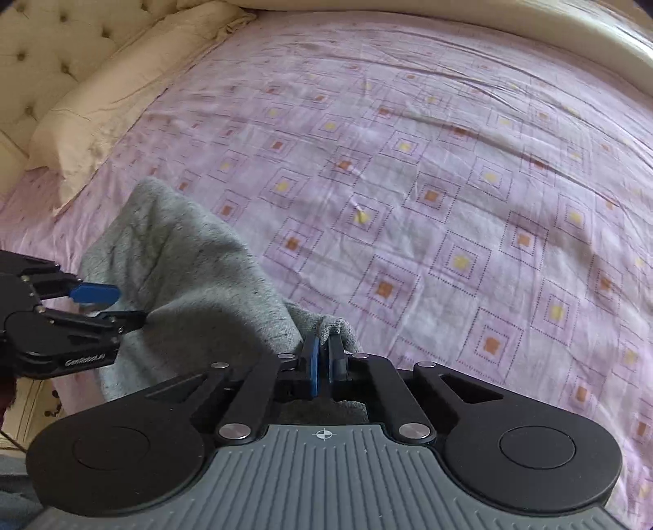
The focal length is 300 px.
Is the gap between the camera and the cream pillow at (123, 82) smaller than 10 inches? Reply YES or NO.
NO
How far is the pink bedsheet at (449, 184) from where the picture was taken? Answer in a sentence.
The distance between the lens and the pink bedsheet at (449, 184) is 8.8 inches.
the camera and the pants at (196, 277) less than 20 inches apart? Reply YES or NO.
YES
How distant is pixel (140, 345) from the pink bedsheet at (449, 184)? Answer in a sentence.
Taking depth into account, the pink bedsheet at (449, 184) and pixel (140, 345) are 10.4 inches apart.
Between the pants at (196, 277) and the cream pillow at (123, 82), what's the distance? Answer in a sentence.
The estimated distance from the cream pillow at (123, 82) to the pants at (196, 277) is 22.8 inches.
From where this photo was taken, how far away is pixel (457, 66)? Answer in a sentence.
Pixel (457, 66) appears at a camera distance of 11.7 inches.
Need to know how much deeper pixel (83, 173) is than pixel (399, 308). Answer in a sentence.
The front-to-back separation from pixel (399, 308) back to pixel (83, 173) is 8.8 inches.
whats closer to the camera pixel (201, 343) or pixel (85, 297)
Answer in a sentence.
Checking pixel (201, 343) against pixel (85, 297), the one with less depth is pixel (201, 343).
